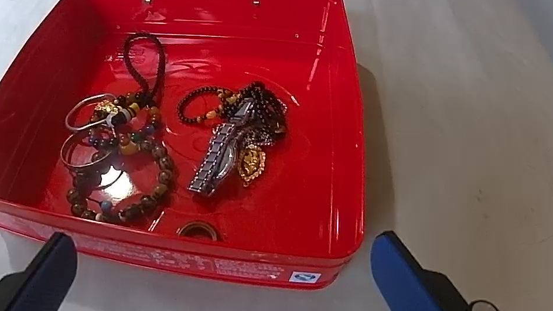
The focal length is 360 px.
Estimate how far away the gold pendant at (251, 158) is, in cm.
25.3
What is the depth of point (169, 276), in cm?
21.1
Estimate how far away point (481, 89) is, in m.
0.299
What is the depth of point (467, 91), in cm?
29.7
